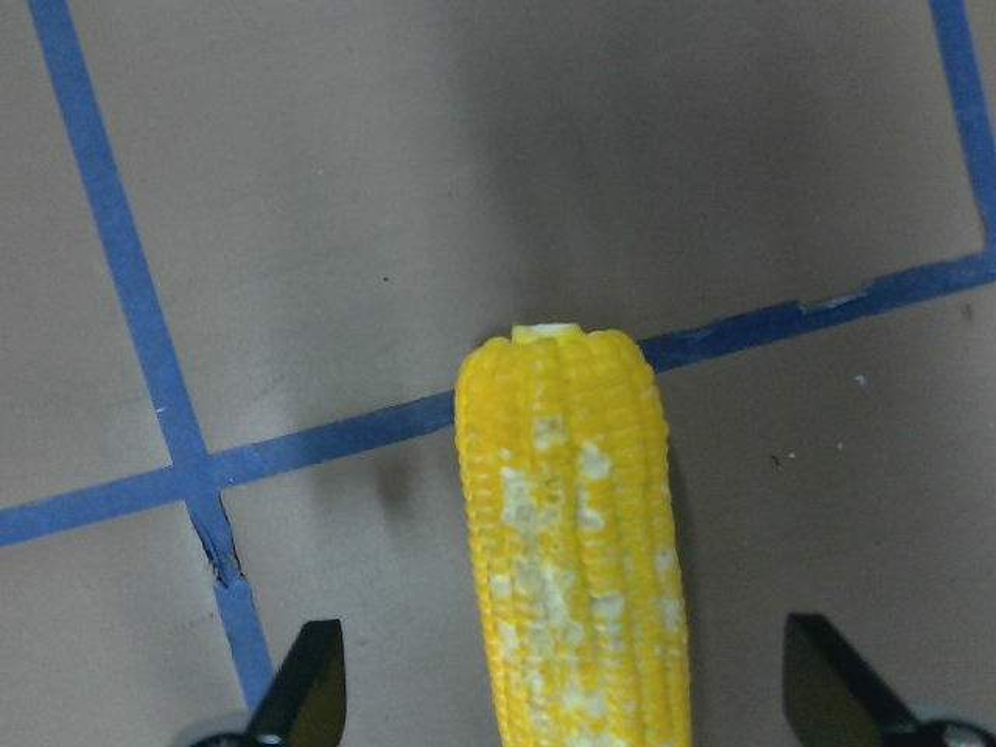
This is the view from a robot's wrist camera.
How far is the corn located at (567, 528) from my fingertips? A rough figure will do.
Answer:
Distance is 1 in.
